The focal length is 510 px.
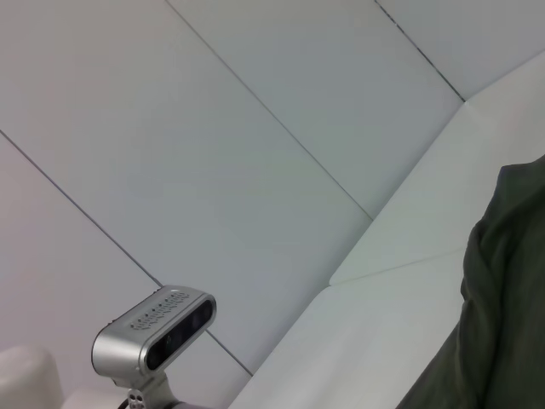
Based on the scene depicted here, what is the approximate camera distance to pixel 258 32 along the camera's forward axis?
0.99m

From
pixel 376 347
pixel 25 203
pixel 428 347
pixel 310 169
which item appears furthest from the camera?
pixel 310 169

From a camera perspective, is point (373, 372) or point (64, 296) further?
point (64, 296)

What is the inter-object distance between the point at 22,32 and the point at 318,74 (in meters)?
0.53

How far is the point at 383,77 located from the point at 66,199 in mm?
677

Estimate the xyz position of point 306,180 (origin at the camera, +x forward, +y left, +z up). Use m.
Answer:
(0.979, -0.056, 0.052)

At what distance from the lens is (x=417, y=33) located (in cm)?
112.8

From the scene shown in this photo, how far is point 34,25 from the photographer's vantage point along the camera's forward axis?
2.696 ft

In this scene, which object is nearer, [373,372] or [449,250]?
[373,372]

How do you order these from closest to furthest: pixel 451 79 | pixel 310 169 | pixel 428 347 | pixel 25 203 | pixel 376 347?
1. pixel 428 347
2. pixel 376 347
3. pixel 25 203
4. pixel 310 169
5. pixel 451 79

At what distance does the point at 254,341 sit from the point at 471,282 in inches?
18.44

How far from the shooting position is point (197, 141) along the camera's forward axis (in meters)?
0.90

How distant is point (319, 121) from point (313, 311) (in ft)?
1.23

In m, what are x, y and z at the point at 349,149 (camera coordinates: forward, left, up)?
(1.033, -0.144, 0.117)

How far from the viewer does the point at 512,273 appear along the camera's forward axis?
488 millimetres

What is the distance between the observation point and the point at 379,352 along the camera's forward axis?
1.895 feet

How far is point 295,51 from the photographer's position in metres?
1.02

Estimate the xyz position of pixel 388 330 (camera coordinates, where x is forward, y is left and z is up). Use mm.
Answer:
(602, -129, -142)

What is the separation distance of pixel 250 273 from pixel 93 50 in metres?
0.45

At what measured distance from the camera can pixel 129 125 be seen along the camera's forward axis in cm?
85.7

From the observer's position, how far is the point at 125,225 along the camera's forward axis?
828mm

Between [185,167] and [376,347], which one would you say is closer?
[376,347]

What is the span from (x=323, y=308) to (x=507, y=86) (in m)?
0.58
